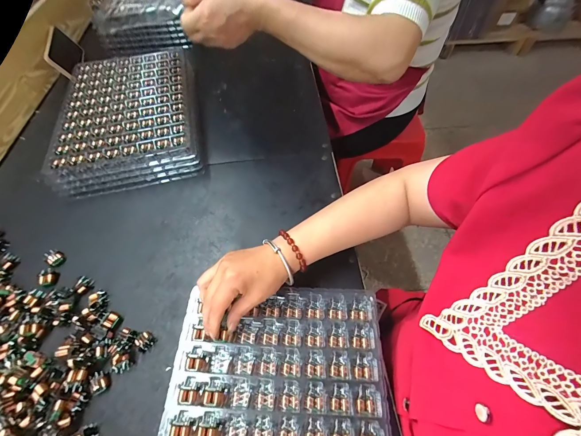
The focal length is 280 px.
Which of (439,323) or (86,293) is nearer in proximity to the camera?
(439,323)

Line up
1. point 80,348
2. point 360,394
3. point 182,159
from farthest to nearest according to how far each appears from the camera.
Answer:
point 182,159 > point 80,348 > point 360,394

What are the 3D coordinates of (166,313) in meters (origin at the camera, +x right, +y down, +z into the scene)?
(-0.170, 0.131, 0.388)

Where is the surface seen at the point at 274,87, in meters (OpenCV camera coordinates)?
(-0.043, -0.356, 0.766)

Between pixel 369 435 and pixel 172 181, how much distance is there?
478 millimetres

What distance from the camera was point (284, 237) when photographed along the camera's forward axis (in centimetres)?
35.2

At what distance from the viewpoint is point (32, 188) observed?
20.89 inches

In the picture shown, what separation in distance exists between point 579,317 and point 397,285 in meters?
1.000

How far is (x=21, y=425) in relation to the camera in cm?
29.5

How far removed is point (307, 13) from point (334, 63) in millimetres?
78

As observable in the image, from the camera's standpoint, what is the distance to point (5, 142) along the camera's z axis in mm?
560

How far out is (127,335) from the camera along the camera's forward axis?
1.180 ft

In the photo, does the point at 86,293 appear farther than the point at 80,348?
Yes

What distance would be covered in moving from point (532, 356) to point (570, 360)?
0.068 ft

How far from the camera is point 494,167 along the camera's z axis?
0.227 m

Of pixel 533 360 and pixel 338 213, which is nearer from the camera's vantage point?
pixel 533 360

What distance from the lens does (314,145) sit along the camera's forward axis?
55.3 centimetres

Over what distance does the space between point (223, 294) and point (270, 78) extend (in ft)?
2.078

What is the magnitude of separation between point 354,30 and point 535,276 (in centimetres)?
36.8

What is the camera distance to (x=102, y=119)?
0.532m

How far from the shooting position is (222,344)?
0.340 m

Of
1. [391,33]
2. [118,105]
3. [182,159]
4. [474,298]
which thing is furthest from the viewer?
[118,105]

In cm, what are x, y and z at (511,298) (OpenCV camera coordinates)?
(16.0, 5.8, 20.4)
